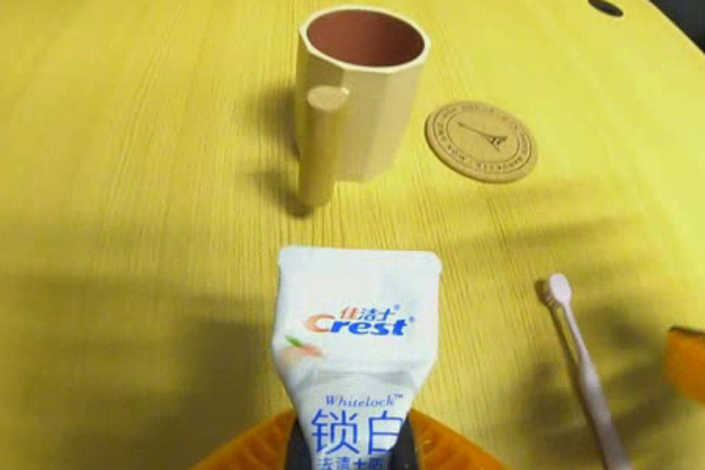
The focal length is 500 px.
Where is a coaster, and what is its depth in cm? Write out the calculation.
Pixel: (481, 141)
Opposite edges: (428, 120), (535, 163)
Span in pixels = sqrt((535 - 428)**2 + (163 - 120)**2) = 115 px
Real span ~ 9.0 cm
Depth = focal length * real span / span in pixels = 500 * 9.0 / 115 = 39.1 cm
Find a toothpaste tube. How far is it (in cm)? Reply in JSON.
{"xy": [356, 293], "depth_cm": 14.2}
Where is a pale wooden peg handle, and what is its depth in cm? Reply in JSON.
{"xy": [329, 97], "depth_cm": 23.7}
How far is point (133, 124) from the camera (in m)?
0.342
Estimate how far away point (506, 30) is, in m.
0.492
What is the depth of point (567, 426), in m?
0.242
